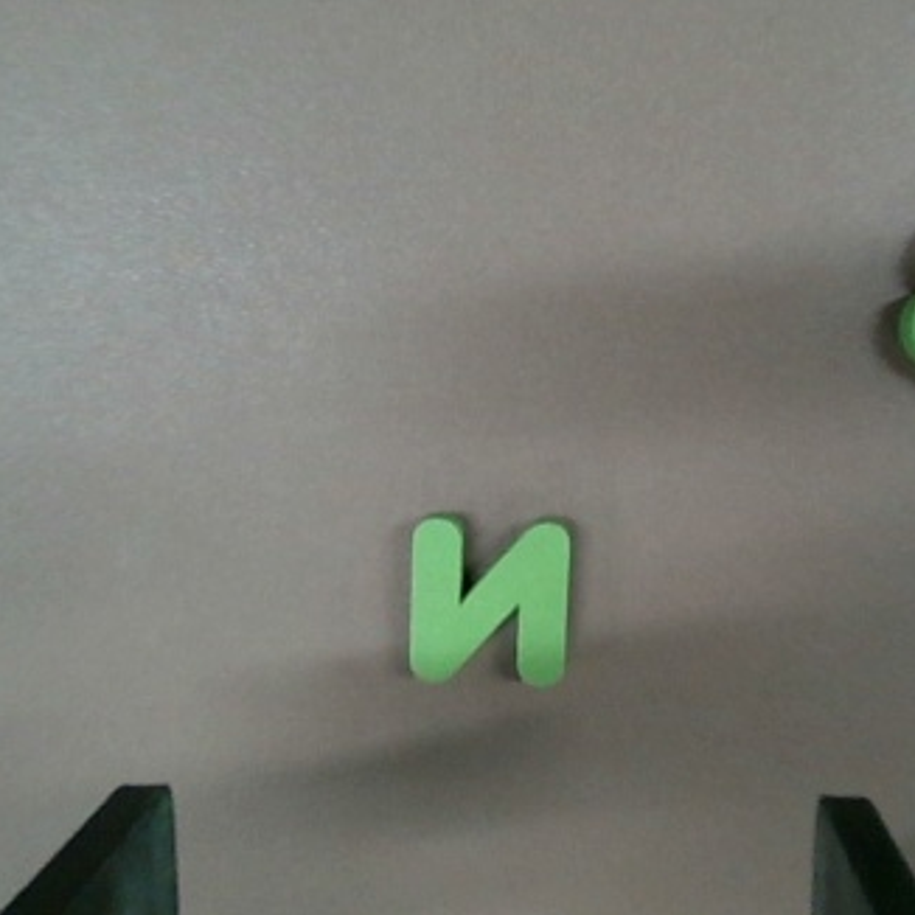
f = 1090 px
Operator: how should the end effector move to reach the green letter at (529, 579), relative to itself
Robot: 0.3 cm to the right, 3.1 cm up and 4.7 cm forward.
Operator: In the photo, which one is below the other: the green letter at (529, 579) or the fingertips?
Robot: The fingertips.
